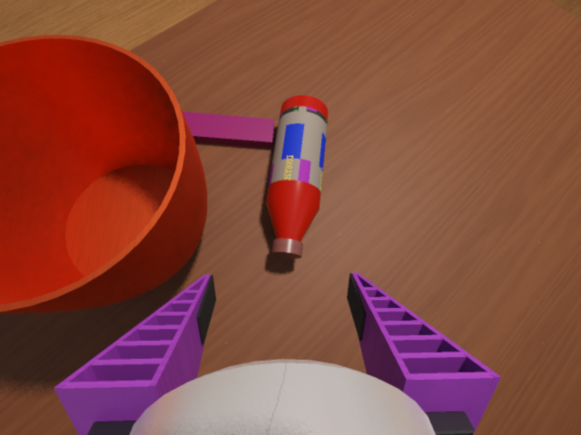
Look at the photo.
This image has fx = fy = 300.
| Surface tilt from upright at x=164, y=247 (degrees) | 1 |
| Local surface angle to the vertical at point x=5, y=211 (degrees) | 10 |
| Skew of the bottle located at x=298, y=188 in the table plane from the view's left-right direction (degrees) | 83 |
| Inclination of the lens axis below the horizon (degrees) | 71 |
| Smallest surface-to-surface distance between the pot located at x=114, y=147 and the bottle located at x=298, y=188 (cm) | 6 |
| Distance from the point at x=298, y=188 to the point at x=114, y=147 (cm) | 20 |
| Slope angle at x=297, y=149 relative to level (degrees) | 6 |
